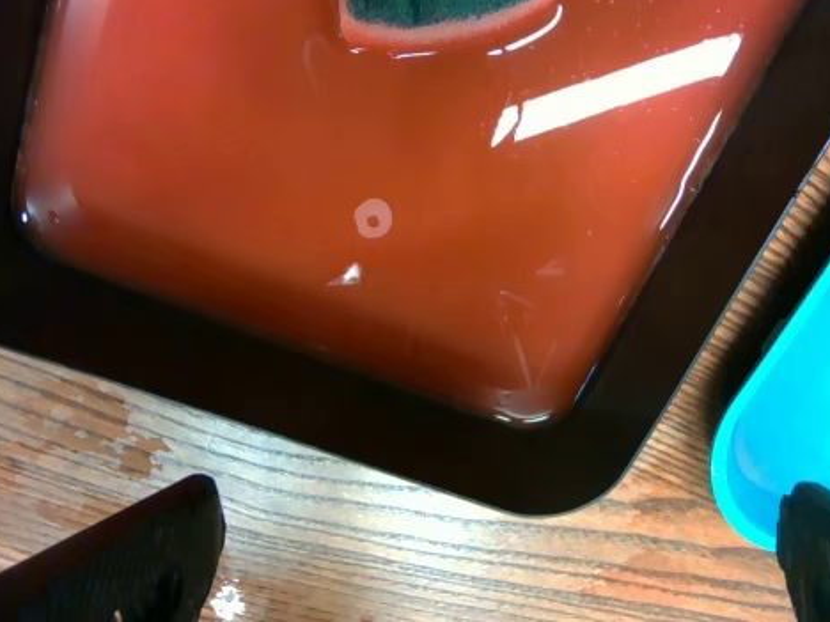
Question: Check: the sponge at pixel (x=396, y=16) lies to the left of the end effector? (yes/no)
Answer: Yes

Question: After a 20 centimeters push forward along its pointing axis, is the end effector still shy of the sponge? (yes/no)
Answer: No

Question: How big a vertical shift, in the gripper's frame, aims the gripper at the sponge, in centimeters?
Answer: Up: 7.4 centimeters

